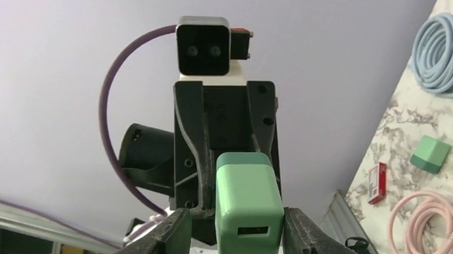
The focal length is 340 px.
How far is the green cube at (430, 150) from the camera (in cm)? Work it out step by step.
Actual size ≈ 4.4 cm
Opposite edges: (422, 168), (437, 139)
Size in pixels = √((437 − 422)² + (168 − 139)²) = 33 px
Depth = focal length × actual size / size in pixels = 340 × 4.4 / 33 = 45.3 cm
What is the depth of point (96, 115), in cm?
71.3
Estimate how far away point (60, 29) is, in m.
0.65
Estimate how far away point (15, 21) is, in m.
0.64
